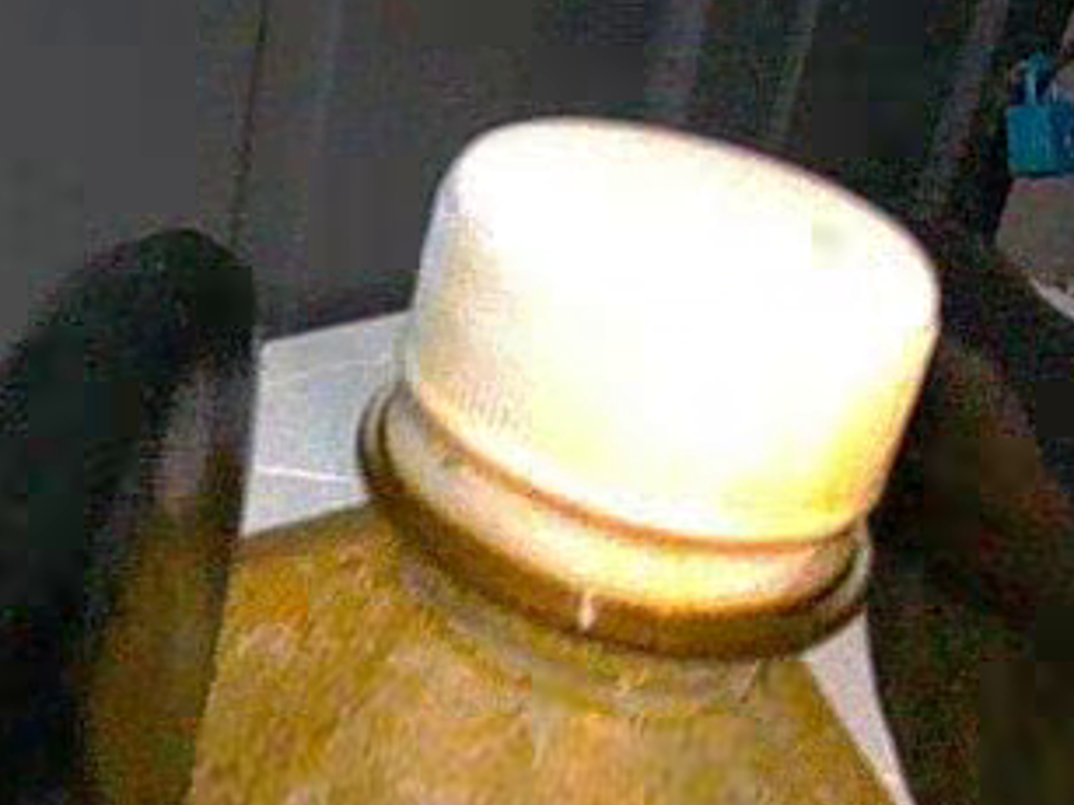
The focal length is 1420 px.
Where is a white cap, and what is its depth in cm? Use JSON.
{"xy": [673, 313], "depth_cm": 7.0}
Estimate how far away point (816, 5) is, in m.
0.706
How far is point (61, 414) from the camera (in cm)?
7.3
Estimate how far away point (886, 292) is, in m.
0.074
